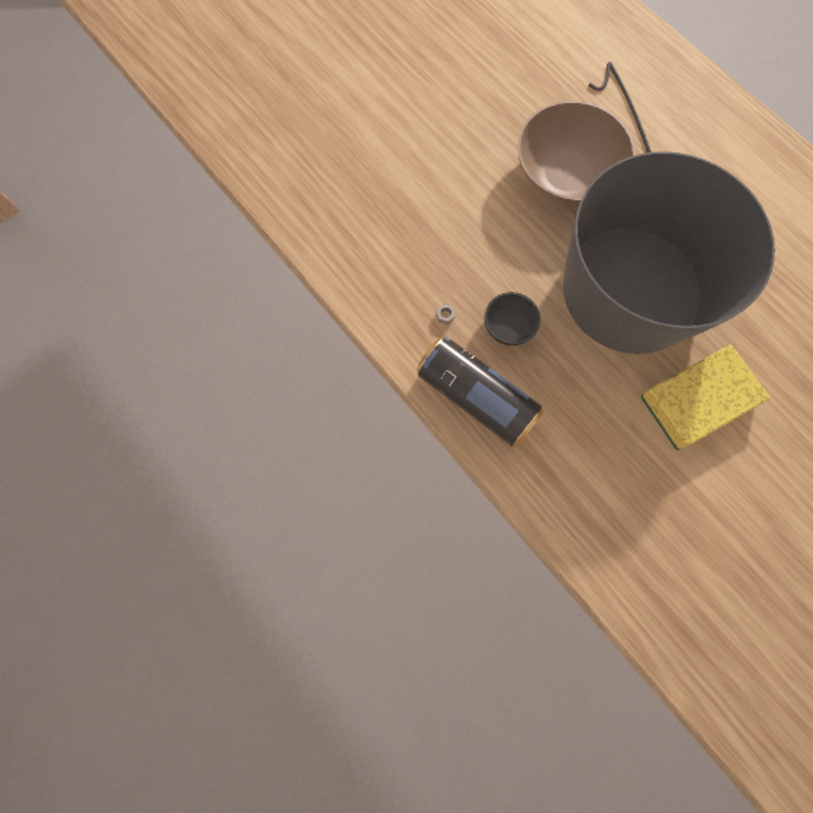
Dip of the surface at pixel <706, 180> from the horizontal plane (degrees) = 83
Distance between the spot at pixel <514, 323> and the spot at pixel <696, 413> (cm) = 21.5
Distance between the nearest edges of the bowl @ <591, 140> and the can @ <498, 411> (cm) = 20.8
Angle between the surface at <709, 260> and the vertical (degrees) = 10
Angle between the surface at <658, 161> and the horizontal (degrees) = 83
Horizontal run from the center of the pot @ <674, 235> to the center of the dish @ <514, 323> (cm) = 15.1
